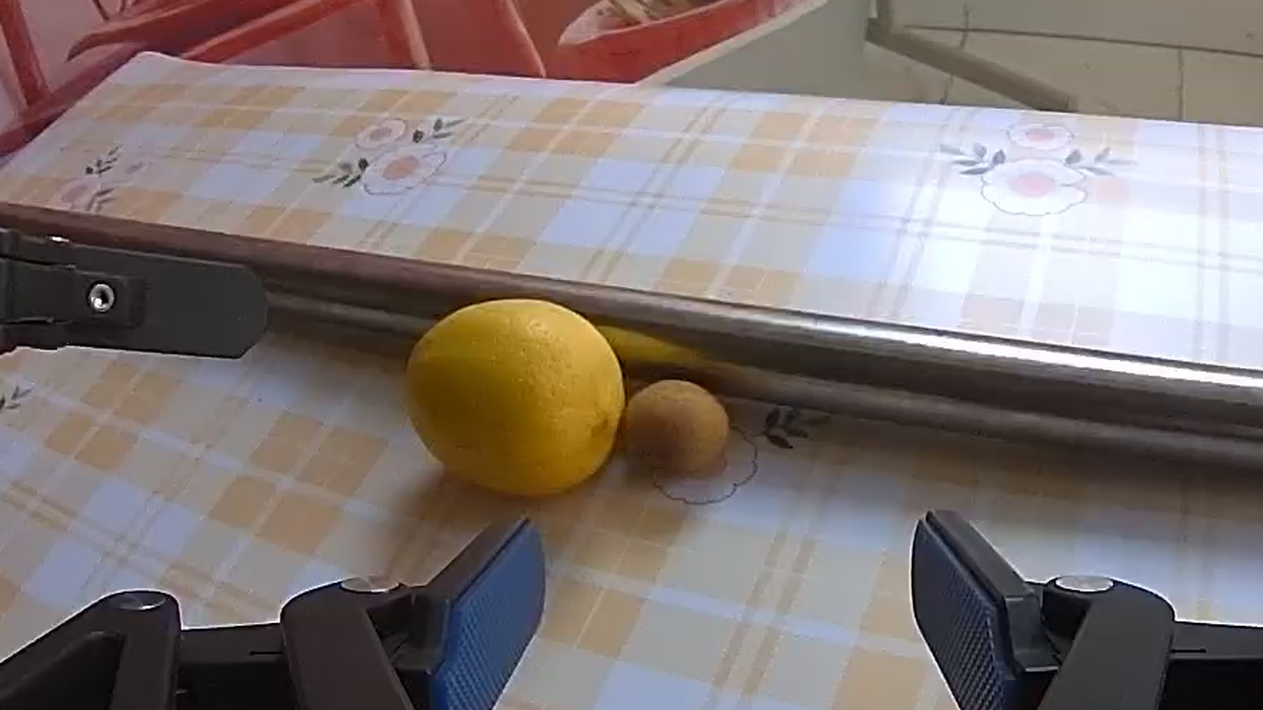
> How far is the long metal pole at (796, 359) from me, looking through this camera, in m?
0.30 meters
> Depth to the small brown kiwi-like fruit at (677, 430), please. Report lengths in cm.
29 centimeters
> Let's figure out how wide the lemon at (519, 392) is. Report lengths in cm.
6 centimeters
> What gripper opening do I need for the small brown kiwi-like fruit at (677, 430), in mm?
29 millimeters
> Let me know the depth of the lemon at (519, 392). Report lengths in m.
0.27 meters
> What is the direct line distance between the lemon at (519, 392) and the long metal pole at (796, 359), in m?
0.08 meters
